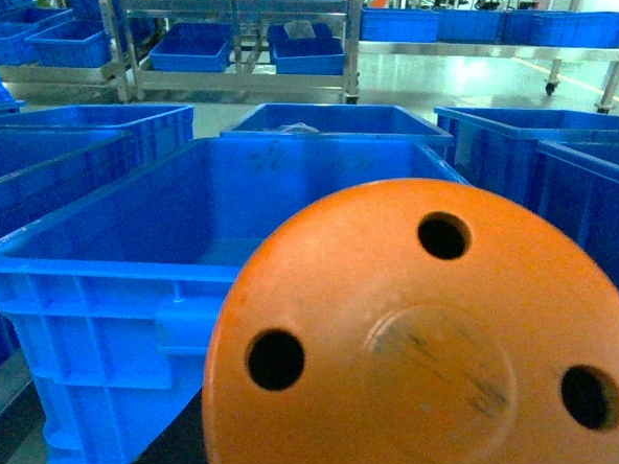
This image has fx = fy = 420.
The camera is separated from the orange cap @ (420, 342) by 2.6 in.
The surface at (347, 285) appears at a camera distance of 2.8 in.
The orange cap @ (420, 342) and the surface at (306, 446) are 0.9 in apart.
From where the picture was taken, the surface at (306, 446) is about 2.5 in away.
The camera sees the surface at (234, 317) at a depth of 2.8 in.
